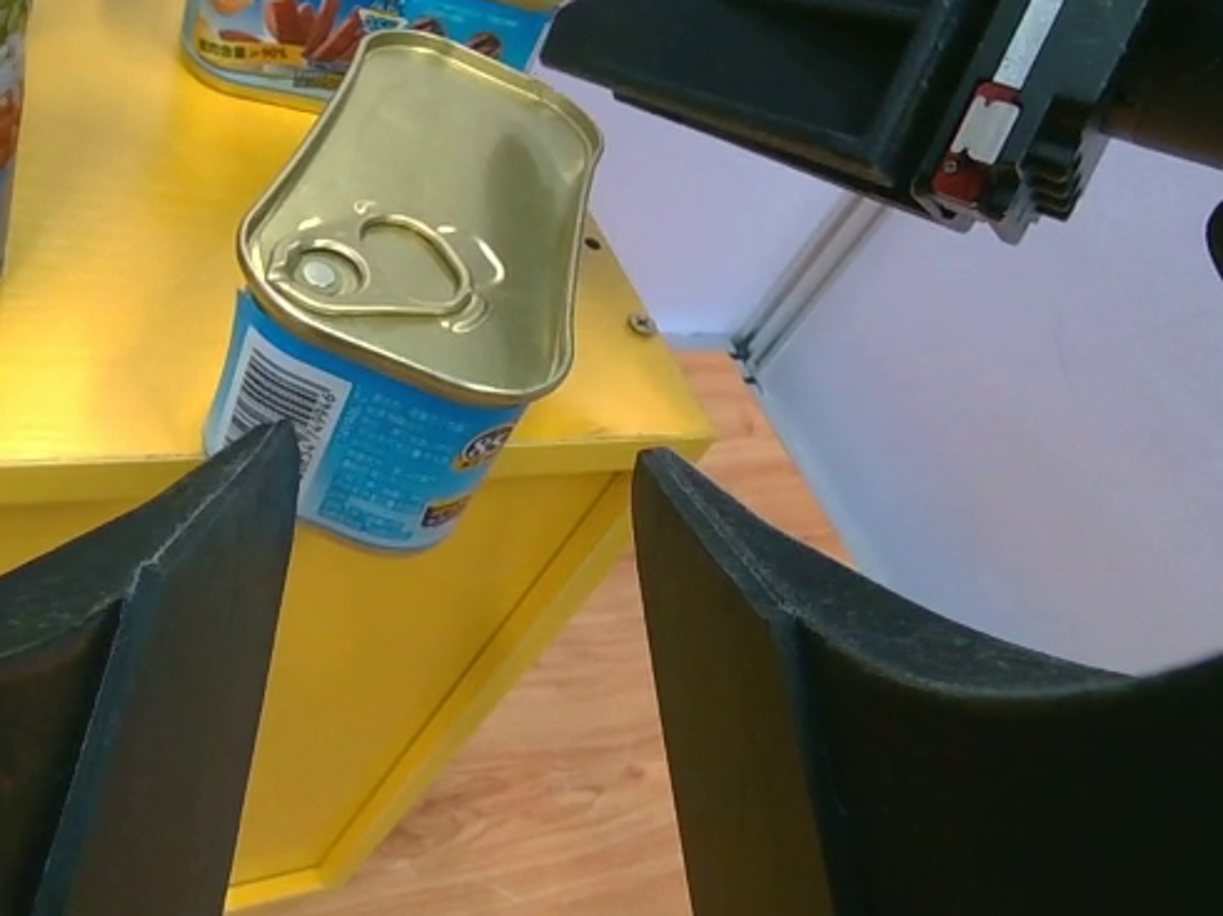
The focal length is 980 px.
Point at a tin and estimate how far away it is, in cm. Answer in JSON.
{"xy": [408, 255], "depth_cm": 16.1}
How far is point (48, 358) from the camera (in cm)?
18.0
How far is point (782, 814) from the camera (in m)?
0.079
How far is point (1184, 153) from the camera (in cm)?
15.9
